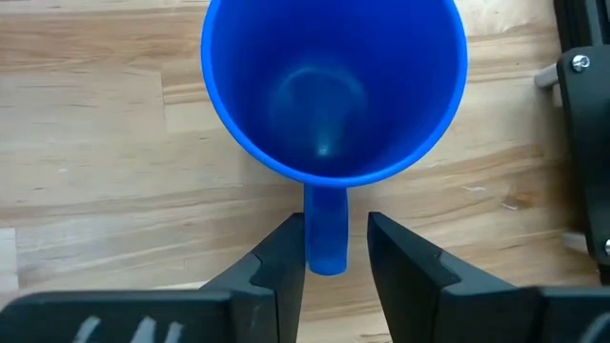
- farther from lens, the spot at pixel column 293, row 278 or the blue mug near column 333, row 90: the blue mug near column 333, row 90
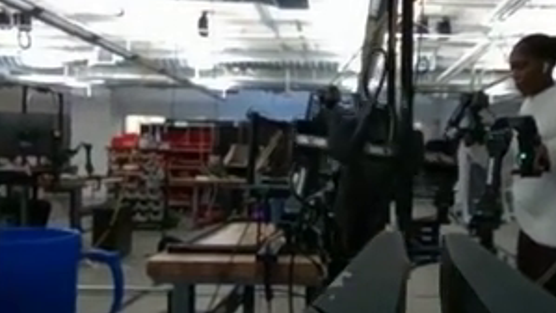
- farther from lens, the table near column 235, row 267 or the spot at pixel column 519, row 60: the spot at pixel column 519, row 60
